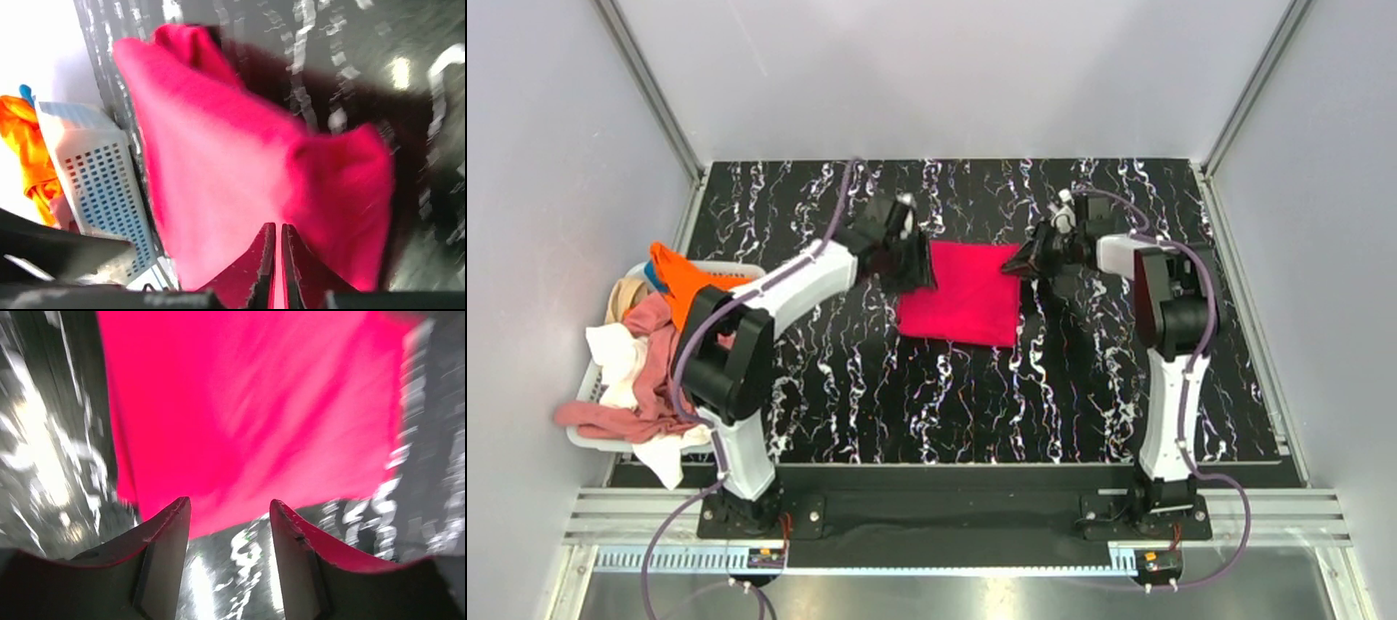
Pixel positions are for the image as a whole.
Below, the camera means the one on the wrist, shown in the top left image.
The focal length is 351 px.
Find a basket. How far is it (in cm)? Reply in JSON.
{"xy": [95, 180], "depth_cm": 52.9}
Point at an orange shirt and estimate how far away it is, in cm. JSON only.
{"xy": [19, 136], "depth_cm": 54.2}
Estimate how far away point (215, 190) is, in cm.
20.2
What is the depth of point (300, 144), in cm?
11.9
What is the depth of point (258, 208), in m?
0.162
